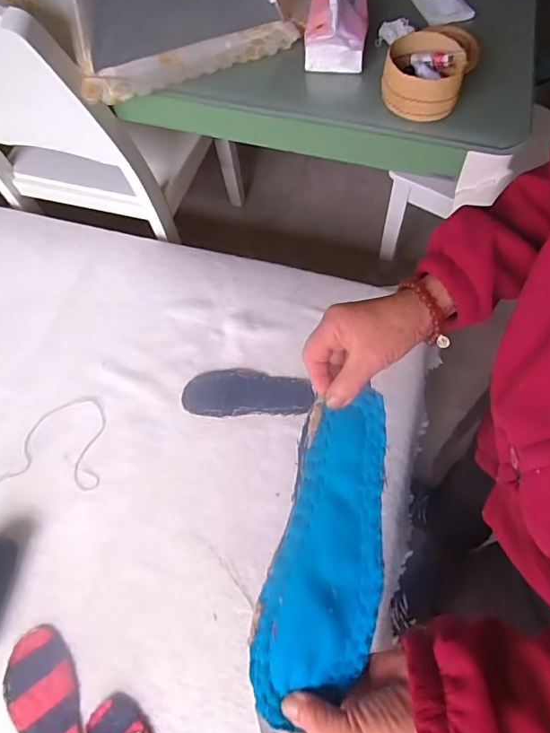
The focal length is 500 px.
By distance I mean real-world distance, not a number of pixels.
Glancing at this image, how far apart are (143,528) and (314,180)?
1115 millimetres

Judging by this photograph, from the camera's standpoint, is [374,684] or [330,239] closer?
[374,684]

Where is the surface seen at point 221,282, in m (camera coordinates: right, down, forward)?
(-0.105, -0.175, 1.014)

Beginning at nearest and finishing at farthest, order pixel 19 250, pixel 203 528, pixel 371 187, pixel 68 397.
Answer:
pixel 203 528 < pixel 68 397 < pixel 19 250 < pixel 371 187

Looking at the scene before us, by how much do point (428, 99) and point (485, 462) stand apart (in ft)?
1.579

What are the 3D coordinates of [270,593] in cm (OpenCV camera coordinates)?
(0.0, 15.9, 39.3)

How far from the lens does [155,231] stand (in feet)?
3.749

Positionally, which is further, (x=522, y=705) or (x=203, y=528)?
(x=203, y=528)

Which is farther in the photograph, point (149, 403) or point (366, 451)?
point (149, 403)

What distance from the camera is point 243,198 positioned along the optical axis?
1.525m

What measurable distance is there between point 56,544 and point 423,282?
2.332ft

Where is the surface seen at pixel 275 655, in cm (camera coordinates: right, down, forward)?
(0.4, 19.6, 38.4)

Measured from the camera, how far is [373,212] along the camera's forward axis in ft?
4.943

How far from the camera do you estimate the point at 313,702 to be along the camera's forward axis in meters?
0.370

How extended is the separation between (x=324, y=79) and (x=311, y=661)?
74.5 centimetres

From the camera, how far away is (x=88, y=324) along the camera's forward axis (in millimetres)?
992

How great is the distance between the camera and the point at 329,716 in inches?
14.01

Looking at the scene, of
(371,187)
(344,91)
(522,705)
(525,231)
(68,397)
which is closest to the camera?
(522,705)

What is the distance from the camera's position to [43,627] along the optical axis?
811 mm

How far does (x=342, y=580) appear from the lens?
39.0 cm

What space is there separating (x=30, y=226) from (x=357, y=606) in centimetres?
105.2

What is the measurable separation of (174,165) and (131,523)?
0.711 m

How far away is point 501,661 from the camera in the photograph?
1.081 ft
